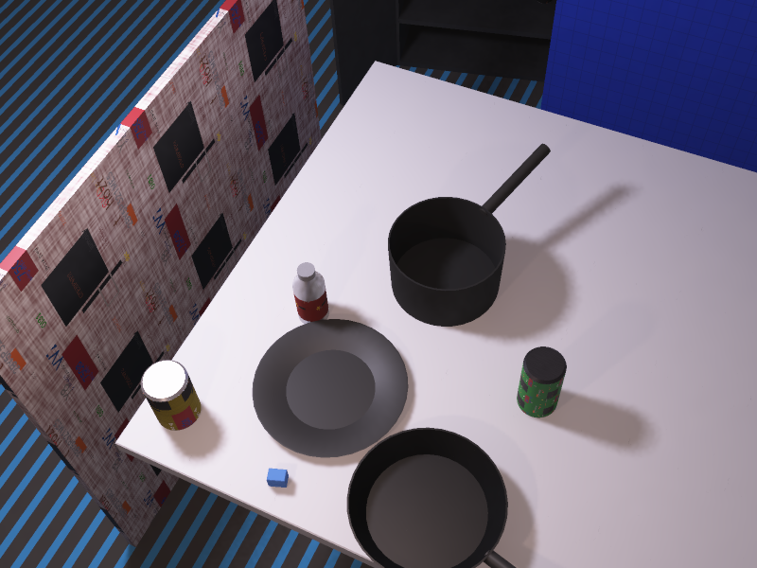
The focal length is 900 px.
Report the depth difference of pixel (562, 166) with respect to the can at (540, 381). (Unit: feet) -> 1.3 feet
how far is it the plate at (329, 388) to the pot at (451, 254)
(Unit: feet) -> 1.1 feet
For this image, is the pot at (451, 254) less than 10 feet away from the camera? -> Yep
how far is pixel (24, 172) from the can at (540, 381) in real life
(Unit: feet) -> 6.5 feet
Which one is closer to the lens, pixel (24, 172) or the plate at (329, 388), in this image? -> The plate at (329, 388)
